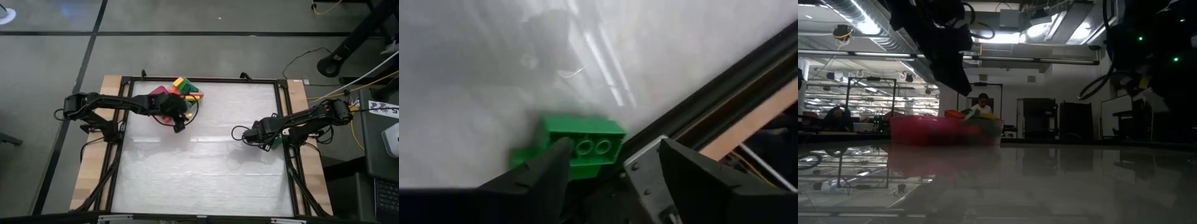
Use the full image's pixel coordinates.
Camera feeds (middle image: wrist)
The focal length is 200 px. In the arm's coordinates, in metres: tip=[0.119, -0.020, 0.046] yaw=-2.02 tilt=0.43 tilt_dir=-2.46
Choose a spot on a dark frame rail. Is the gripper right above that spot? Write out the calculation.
Dark frame rail: at (723, 87)
Where the gripper would land: (582, 99)
Error right in the picture ~ 0.158 m
Error up in the picture ~ -0.015 m, after correcting for the viewing angle (in raw pixels, the point is above the landing spot)
Picture right, in the arm's axes = (cos(yaw), sin(yaw)) = (cos(-2.02), sin(-2.02)) = (-0.434, -0.901)
Picture up, in the arm's axes = (-sin(yaw), cos(yaw)) = (0.901, -0.434)
Move = error right * picture right + error up * picture up = 0.158 * (-0.434, -0.901) + (-0.015) * (0.901, -0.434) = (-0.082, -0.136) m
New position = tip + move = (0.119, -0.020) + (-0.082, -0.136) = (0.037, -0.156) m
Length of the move = sqrt((-0.082)**2 + (-0.136)**2) = 0.159 m
Lined up (within 0.02 m)? 0.159 >= 0.02, so no
